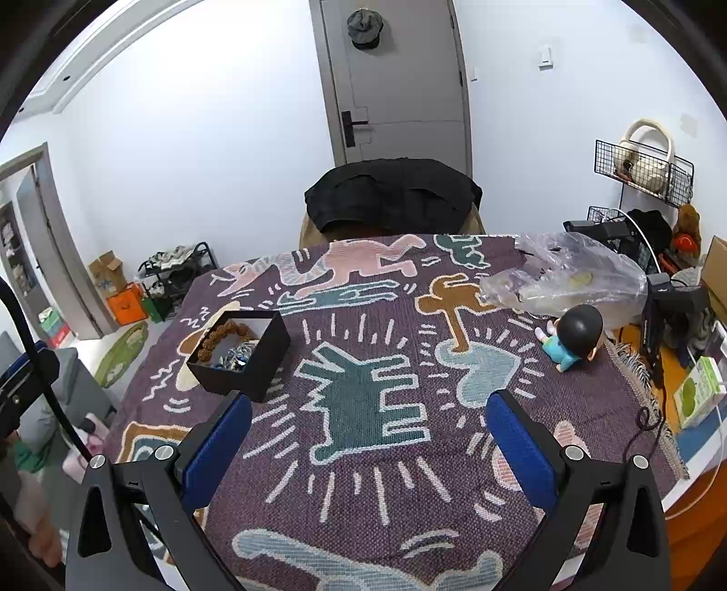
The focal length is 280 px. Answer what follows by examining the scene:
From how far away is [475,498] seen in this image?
203 mm

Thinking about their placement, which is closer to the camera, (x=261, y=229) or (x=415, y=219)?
(x=415, y=219)

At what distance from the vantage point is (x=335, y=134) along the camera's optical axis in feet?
4.706

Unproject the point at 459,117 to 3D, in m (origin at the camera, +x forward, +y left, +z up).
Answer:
(1.387, -0.581, 1.241)

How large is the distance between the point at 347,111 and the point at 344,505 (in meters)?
1.782

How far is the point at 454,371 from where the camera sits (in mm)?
327

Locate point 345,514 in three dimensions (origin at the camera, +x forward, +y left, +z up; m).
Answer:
(0.207, 0.021, -0.184)

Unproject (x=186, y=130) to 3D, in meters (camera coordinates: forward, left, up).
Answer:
(1.256, 1.191, 1.203)

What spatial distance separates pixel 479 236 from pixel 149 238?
230.0cm

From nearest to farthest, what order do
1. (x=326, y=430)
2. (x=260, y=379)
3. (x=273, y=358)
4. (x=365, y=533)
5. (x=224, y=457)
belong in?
(x=224, y=457) → (x=365, y=533) → (x=326, y=430) → (x=260, y=379) → (x=273, y=358)

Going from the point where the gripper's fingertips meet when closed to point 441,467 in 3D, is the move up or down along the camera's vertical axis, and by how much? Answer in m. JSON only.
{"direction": "down", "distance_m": 0.112}

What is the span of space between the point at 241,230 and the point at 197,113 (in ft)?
3.019

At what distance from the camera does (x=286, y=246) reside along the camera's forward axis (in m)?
1.880

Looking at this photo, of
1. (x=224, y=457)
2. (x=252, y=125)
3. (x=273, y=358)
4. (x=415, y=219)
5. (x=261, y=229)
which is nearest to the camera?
(x=224, y=457)

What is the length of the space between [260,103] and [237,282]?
143.1 cm

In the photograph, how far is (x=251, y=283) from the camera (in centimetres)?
57.4

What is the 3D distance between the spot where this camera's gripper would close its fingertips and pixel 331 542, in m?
0.179

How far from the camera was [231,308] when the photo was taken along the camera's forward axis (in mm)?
508

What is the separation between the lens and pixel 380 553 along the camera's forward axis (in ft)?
0.568

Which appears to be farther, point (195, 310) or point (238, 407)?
point (195, 310)

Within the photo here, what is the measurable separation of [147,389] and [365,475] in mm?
382

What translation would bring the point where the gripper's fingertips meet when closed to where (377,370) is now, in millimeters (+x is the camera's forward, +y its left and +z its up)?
(218, -11, -35)

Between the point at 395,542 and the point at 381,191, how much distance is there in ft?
2.493

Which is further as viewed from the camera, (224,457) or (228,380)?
(228,380)

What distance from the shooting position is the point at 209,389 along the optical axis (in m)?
0.336

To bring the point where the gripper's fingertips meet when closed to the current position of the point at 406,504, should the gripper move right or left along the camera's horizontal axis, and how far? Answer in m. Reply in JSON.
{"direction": "right", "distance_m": 0.034}

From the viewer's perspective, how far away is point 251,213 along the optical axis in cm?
169.7
